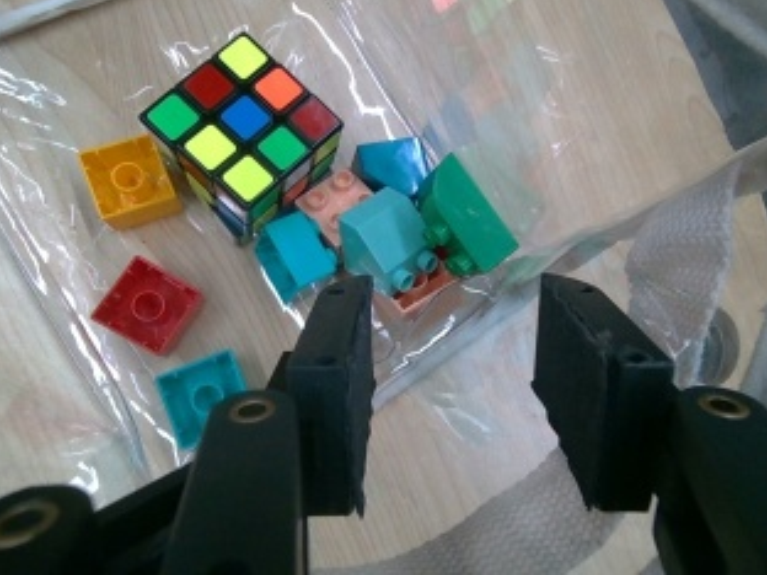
If the picture were gradually cropped from its left side, which of the cube near (242, 116) or the teal brick near (384, 237) would survive longer?
The teal brick.

The arm must reach the teal brick near (384, 237), starting from the red brick near (146, 305); which direction across the image is that, right or left?
Right.

Pulling the red brick near (146, 305) to centre it in the picture: is the leading edge its right or left side?
Right.

Which half of the picture would contain the orange brick near (129, 178), right or left, after a flip that keeps the left and right edges where they are?
Left.

Someone sees this photo directly on a screen. Which half, right or left, should they look at to find the orange brick near (129, 178)?
Left.

Which half of the frame is the worse place to drop a tool that must not touch the cube near (242, 116), right or left?
Left.

